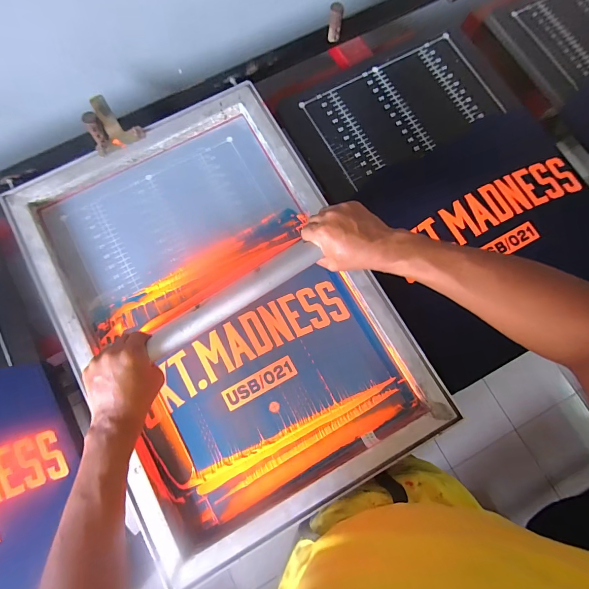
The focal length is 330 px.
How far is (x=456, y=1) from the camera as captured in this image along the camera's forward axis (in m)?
0.710

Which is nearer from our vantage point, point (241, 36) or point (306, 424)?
point (306, 424)

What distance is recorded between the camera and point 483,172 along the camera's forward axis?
0.603 meters

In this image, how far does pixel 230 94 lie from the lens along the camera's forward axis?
0.604 m

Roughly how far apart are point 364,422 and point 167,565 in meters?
0.331

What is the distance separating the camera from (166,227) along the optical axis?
1.861ft

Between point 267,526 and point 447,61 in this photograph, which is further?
point 447,61

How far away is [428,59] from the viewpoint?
2.167ft

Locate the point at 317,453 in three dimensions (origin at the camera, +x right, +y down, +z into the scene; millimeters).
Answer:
(34, 238, 479)

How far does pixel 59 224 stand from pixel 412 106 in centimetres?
66.0

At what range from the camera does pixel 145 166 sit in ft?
1.911

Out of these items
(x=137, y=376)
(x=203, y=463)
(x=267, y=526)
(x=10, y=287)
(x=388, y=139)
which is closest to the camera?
(x=137, y=376)

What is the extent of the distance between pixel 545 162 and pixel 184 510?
812 millimetres

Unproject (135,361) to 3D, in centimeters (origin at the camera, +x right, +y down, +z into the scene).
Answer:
(-18.6, 7.9, 37.2)

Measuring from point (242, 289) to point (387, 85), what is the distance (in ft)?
1.614

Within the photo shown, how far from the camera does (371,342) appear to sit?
0.526 meters

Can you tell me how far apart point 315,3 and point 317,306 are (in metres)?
0.564

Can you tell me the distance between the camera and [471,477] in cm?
129.1

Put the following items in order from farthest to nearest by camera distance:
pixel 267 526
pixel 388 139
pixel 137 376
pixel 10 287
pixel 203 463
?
1. pixel 388 139
2. pixel 10 287
3. pixel 203 463
4. pixel 267 526
5. pixel 137 376

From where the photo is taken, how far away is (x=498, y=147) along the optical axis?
61.3 cm

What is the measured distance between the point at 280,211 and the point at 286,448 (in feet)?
1.255

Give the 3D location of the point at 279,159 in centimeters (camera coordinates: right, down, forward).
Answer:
(-2.7, -22.6, 57.2)

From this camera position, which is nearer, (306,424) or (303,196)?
(306,424)
